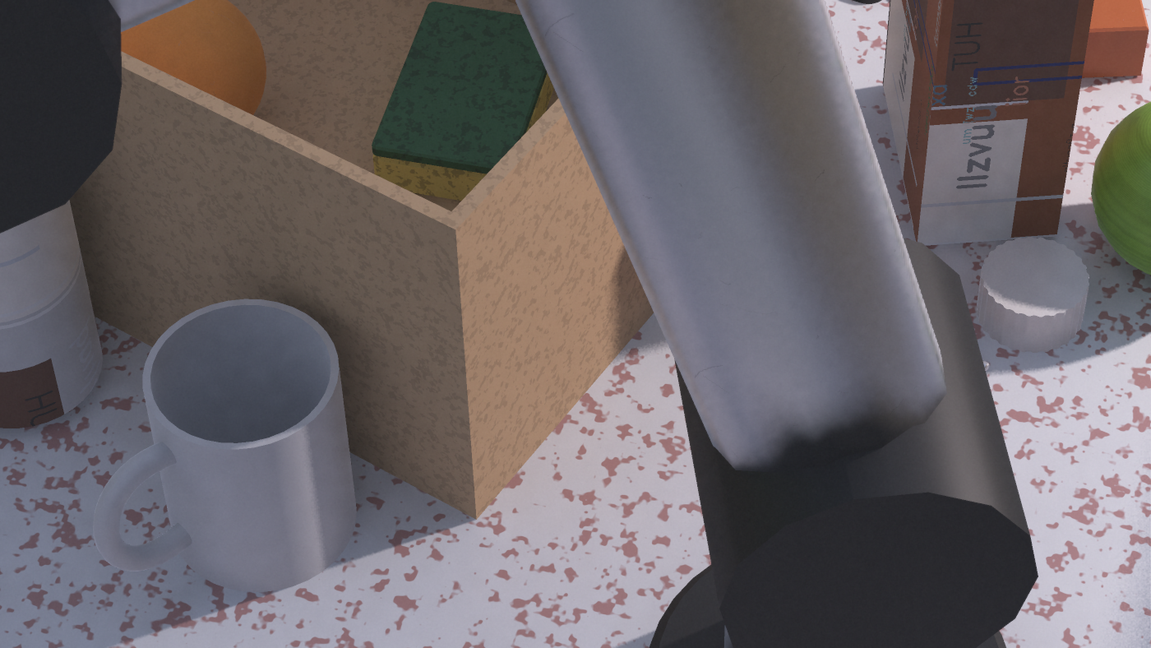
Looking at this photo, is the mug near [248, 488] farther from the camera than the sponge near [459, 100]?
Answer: no
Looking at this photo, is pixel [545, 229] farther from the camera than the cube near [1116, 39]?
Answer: no
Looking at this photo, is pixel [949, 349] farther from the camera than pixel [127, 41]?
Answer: no
